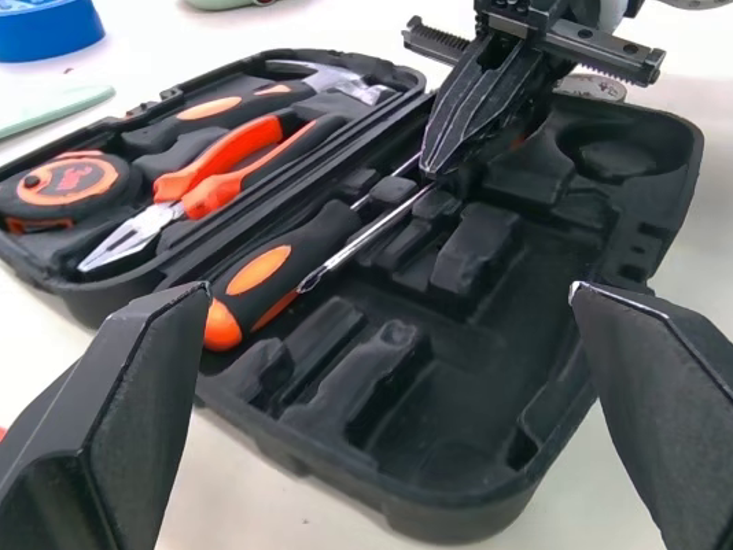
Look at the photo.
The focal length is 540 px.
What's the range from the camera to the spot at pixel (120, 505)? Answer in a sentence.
The spot at pixel (120, 505) lies at roughly 2.5 in from the camera.
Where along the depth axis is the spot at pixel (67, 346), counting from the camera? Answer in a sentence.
From the lens, the spot at pixel (67, 346) is about 8.2 in away.
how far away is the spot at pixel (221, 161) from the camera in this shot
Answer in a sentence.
The spot at pixel (221, 161) sits 10.4 in from the camera.
